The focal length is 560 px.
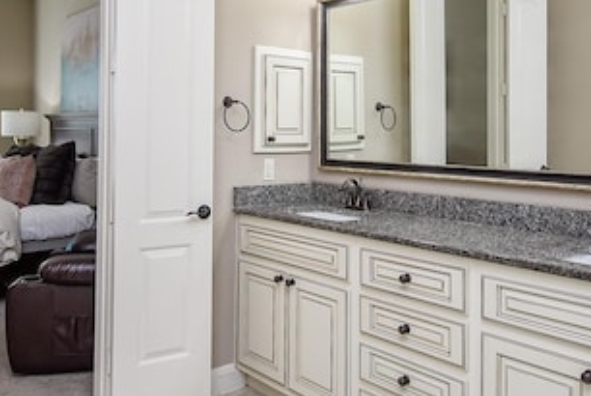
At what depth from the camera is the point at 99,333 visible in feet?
7.90

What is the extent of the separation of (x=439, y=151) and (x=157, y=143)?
125 cm

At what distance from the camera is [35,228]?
4138mm

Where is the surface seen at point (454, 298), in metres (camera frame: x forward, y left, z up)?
(1.87, -0.51, -0.32)

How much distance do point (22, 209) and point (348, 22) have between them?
3.02m

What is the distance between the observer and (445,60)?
2493mm

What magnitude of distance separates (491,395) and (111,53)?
6.11 ft

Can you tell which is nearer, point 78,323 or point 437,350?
point 437,350

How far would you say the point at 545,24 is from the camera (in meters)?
2.13

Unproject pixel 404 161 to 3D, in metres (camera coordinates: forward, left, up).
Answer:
(2.69, -0.52, 0.18)

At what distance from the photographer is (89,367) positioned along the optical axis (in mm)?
3067

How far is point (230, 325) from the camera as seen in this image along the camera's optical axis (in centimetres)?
287

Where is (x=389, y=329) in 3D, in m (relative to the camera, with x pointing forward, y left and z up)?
(2.12, -0.34, -0.47)

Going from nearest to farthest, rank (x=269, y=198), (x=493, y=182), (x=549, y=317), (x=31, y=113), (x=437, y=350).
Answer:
(x=549, y=317), (x=437, y=350), (x=493, y=182), (x=269, y=198), (x=31, y=113)

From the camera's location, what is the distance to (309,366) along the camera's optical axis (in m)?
2.46

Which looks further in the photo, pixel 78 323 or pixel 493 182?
pixel 78 323

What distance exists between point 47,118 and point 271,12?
4174mm

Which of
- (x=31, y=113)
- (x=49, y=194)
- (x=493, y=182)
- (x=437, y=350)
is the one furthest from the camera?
(x=31, y=113)

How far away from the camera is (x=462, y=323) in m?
1.86

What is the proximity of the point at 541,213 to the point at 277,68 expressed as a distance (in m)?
1.44

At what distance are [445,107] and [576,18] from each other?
64 cm

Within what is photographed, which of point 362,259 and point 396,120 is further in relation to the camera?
point 396,120

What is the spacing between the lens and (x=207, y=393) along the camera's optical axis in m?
2.61
